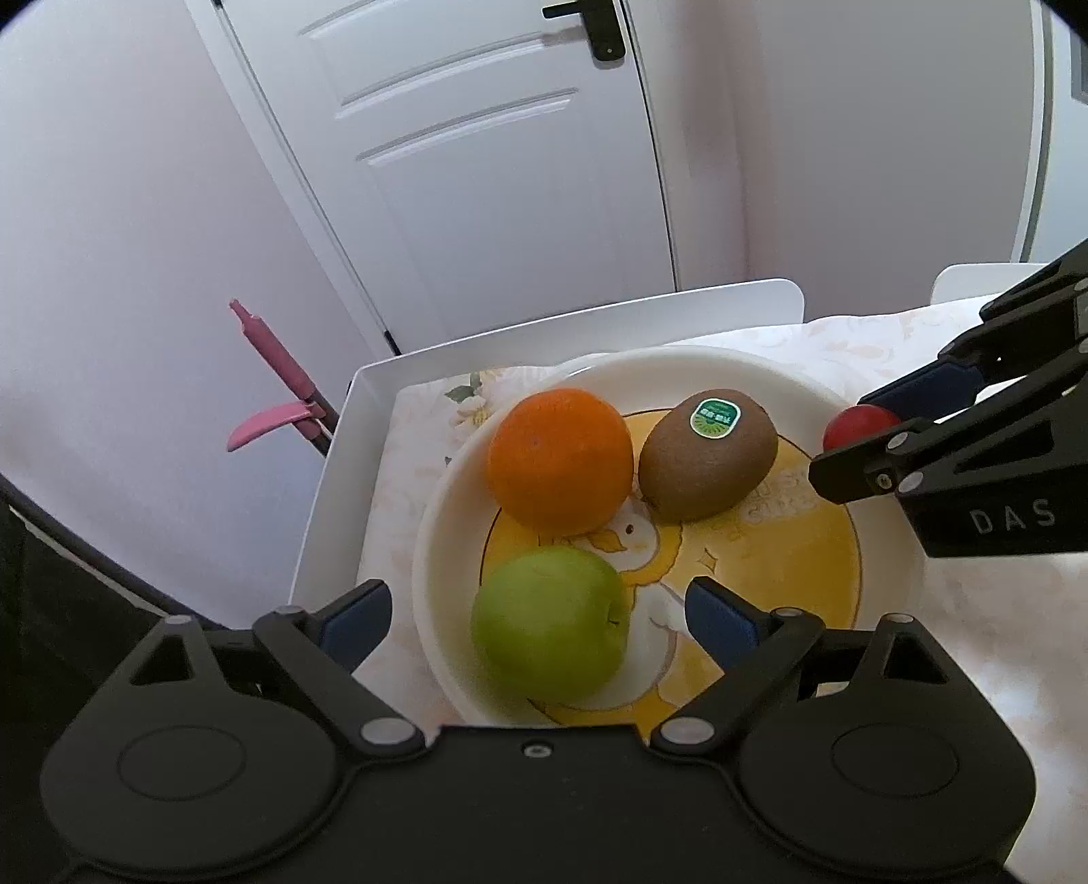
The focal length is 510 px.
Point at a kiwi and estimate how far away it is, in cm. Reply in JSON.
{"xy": [712, 449], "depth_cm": 18.8}
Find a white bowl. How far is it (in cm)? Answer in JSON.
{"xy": [655, 379], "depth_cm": 24.4}
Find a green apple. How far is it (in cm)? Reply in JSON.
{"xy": [549, 612], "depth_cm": 15.4}
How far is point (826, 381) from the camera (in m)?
0.241
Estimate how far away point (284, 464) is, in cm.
87.5
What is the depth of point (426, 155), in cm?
90.9
